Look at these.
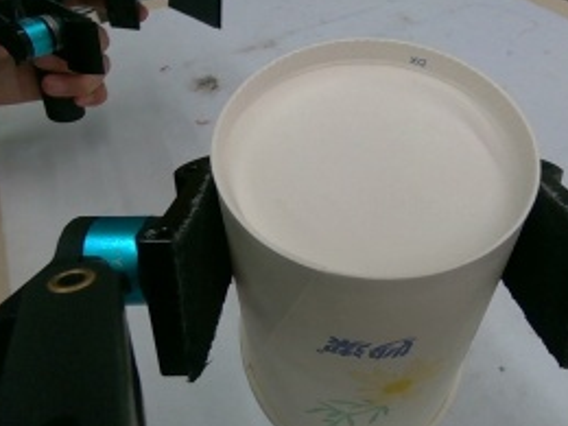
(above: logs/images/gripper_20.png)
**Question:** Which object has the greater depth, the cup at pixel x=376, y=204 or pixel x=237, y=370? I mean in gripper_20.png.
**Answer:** pixel x=237, y=370

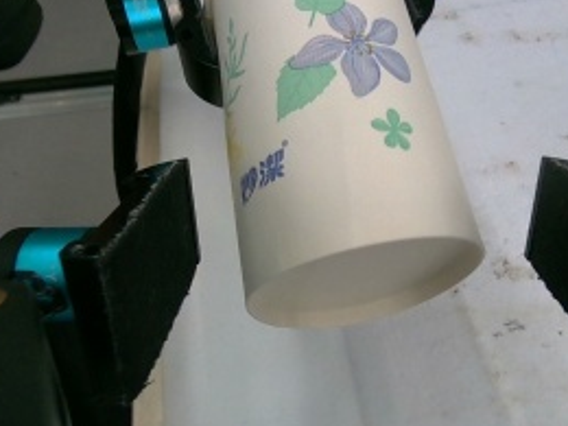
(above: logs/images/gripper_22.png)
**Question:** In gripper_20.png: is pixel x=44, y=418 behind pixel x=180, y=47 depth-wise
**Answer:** no

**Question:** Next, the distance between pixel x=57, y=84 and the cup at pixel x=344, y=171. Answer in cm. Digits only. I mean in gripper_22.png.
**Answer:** 153.8

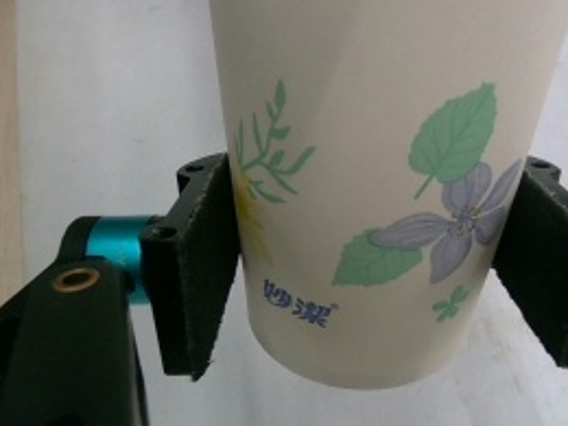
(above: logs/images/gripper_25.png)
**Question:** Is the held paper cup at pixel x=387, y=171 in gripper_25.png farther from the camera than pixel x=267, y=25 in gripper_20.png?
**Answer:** no

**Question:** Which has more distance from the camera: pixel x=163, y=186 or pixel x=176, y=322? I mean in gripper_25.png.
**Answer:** pixel x=163, y=186

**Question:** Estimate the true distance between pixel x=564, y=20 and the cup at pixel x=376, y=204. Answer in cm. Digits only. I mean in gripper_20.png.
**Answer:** 47.1

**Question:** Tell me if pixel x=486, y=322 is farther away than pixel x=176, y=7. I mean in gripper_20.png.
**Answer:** no

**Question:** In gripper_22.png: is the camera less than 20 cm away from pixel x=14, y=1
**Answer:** no

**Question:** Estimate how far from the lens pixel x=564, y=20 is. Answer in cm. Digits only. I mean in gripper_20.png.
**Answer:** 43.2

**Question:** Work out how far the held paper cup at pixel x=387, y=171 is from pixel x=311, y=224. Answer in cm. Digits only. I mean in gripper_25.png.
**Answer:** 1.6

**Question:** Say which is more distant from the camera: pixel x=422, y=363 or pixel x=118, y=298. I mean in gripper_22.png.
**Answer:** pixel x=422, y=363

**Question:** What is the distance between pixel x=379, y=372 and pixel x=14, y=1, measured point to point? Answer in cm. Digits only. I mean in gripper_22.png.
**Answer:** 36.6

